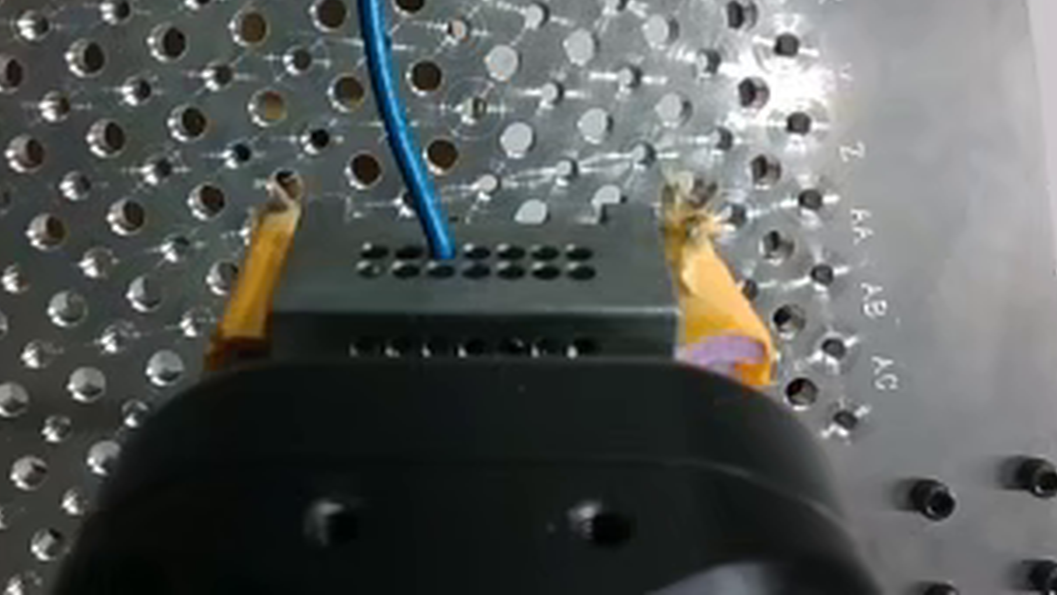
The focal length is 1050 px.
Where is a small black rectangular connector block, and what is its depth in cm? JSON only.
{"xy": [551, 288], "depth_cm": 10.9}
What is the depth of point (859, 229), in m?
0.287
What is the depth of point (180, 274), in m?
0.283
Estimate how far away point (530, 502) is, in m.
0.075
